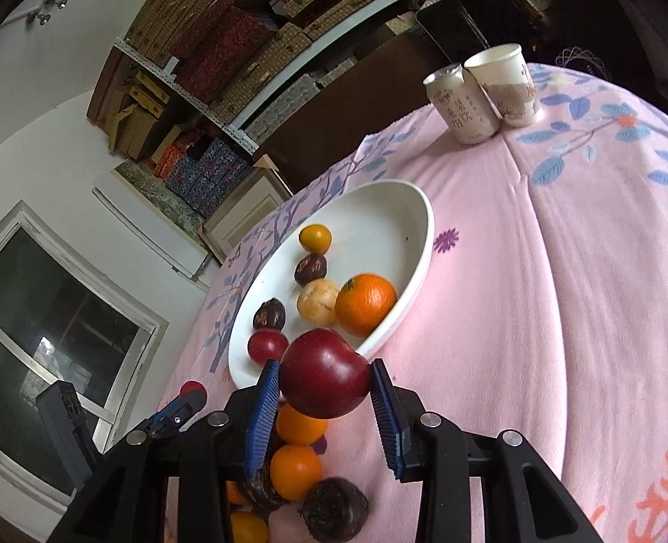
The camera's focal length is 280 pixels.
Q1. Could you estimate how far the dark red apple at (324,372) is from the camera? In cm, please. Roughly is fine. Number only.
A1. 10

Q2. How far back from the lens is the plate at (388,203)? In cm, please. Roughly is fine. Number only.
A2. 29

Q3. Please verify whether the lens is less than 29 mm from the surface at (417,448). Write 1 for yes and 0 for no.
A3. 0

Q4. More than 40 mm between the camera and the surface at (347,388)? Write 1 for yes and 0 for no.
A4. 1

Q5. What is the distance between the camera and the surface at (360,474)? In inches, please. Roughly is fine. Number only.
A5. 6

